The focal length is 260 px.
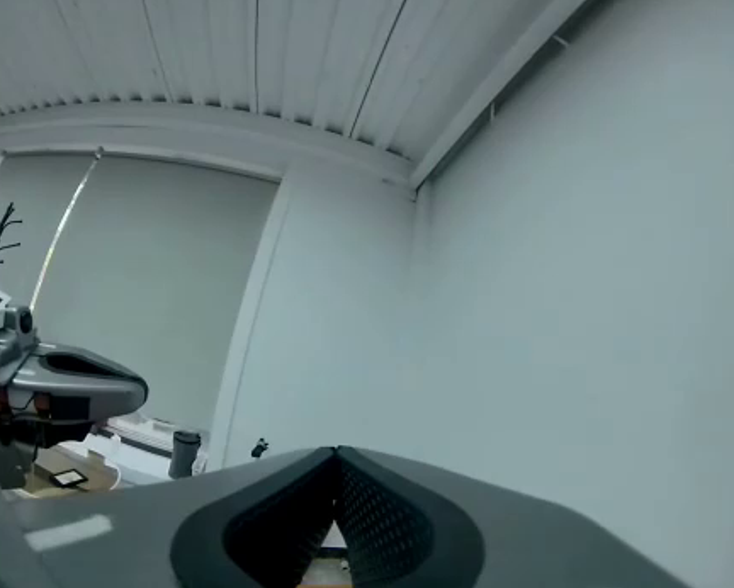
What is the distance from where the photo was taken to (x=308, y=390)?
143.4cm

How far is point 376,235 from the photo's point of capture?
1861mm

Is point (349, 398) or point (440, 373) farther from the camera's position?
point (349, 398)

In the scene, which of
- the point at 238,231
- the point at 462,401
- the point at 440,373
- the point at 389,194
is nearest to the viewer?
the point at 462,401

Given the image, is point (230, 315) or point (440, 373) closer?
point (440, 373)

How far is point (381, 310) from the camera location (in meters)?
1.716

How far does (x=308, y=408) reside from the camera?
140.4 centimetres

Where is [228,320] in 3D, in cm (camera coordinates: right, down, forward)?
(-89.7, 15.6, 151.8)

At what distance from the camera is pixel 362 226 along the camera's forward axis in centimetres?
184.5

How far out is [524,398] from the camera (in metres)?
0.780

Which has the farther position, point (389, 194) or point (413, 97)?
point (389, 194)

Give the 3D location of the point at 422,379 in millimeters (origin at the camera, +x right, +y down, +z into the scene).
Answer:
(319, 479, 1393)

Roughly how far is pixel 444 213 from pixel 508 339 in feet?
3.496

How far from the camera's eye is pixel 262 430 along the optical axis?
1287 millimetres

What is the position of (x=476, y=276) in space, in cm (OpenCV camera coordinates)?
(54.0, -9.5, 124.1)

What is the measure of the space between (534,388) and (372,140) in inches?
77.47

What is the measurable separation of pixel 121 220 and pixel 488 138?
259.1cm

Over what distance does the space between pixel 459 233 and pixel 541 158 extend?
0.600 metres

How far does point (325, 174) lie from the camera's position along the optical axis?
1877 mm

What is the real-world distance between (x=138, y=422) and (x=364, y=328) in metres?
1.938

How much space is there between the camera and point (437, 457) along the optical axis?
3.439ft

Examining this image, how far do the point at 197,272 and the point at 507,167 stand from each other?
1.944 meters

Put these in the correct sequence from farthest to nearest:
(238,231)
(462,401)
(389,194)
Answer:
(389,194), (238,231), (462,401)
